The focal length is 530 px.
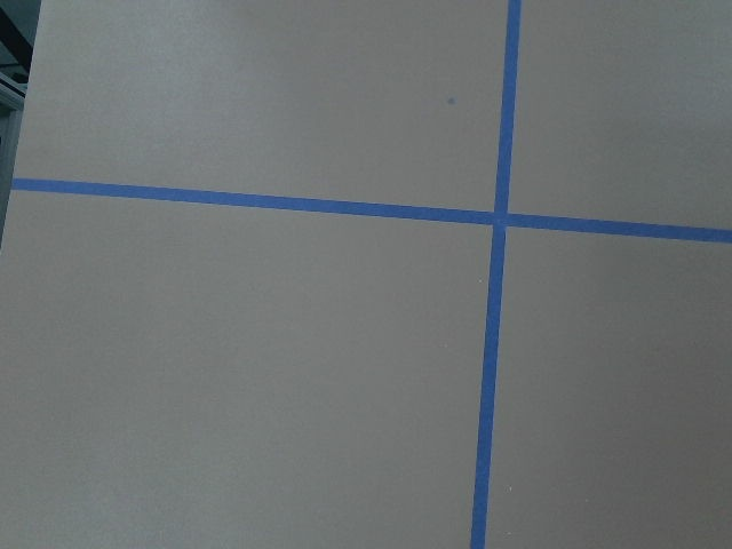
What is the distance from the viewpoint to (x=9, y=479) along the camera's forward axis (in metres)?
0.411

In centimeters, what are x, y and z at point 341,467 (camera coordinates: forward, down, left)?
(39.3, 14.1, 1.8)

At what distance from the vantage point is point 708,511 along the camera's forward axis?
0.371 meters

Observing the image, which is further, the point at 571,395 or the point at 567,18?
the point at 567,18

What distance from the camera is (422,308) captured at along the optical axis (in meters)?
0.400

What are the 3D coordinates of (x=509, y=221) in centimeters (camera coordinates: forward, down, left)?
(40.1, -4.2, -10.8)

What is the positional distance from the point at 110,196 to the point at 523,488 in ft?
1.278

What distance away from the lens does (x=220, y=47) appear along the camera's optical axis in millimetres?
433

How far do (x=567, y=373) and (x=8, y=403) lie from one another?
0.432m

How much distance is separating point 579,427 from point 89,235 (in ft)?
1.326

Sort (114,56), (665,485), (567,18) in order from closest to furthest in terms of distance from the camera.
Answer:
(665,485), (567,18), (114,56)

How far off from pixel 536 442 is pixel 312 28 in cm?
36.4

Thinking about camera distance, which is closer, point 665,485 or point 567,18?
point 665,485

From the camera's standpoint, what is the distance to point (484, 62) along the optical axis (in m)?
0.414

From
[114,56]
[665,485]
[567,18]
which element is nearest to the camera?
[665,485]

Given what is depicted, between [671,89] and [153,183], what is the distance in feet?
1.340

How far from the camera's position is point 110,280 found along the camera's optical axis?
0.421m

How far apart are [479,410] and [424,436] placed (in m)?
0.045

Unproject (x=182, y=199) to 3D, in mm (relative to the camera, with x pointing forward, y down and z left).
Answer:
(423, -62, 146)

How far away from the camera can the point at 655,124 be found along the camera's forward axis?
1.310ft

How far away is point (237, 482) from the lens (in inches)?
15.68

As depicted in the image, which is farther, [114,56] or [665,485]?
[114,56]

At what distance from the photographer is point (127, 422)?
409mm
